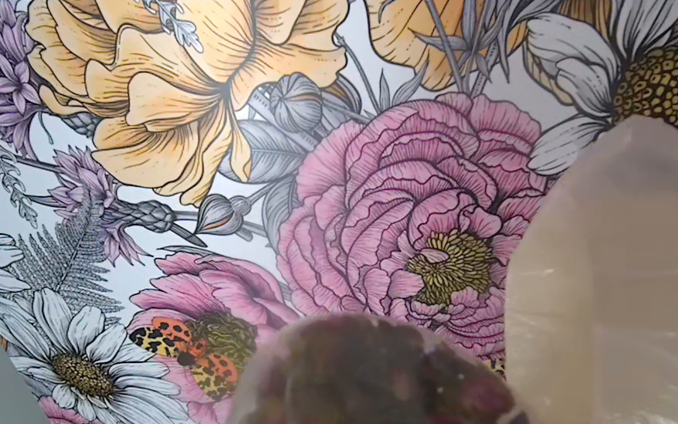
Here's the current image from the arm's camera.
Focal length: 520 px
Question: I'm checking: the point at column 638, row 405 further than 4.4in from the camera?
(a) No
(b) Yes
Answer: (b)

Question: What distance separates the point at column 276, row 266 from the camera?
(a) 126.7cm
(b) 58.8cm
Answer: (b)

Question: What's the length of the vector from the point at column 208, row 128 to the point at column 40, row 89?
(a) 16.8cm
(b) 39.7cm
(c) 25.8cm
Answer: (a)

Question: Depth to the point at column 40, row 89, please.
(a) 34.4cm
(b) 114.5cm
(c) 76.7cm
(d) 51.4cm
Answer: (d)

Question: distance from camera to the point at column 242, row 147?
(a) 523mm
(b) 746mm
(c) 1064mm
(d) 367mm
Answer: (a)

